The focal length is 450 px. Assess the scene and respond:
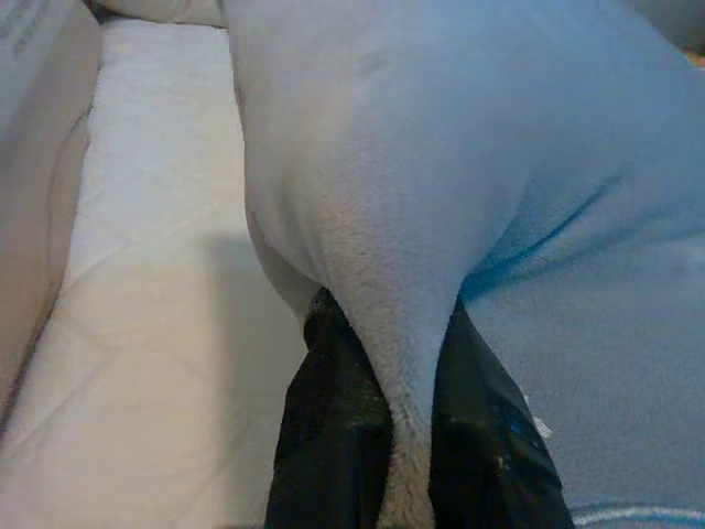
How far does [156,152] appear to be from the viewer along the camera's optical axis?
1.833 ft

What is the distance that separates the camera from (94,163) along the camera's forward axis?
52.3 centimetres

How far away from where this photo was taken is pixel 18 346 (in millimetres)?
312

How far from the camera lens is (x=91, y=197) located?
474mm

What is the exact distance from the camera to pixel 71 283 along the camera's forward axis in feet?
1.251

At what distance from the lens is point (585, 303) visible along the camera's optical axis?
11.2cm

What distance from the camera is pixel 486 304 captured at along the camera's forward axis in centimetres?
10.6

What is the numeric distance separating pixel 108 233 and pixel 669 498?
0.466m

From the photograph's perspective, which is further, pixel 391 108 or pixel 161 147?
pixel 161 147

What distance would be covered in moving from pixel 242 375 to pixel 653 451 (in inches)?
11.31

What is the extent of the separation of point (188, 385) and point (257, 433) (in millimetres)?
63

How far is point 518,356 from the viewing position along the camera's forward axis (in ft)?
0.327

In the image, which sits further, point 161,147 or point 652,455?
point 161,147

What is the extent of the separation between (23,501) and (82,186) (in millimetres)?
336

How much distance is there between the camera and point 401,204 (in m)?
0.066

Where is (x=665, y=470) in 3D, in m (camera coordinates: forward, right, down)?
(0.086, 0.059, 0.039)

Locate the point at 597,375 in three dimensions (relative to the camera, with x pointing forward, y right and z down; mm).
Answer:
(101, 54, 25)

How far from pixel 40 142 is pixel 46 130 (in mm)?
31

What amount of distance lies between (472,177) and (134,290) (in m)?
0.371

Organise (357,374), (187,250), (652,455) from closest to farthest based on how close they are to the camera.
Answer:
(357,374) → (652,455) → (187,250)

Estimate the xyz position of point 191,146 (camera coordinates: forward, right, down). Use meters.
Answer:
(0.580, -0.212, -0.154)

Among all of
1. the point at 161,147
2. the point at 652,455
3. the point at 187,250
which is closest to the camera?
the point at 652,455

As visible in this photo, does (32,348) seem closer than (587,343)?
No
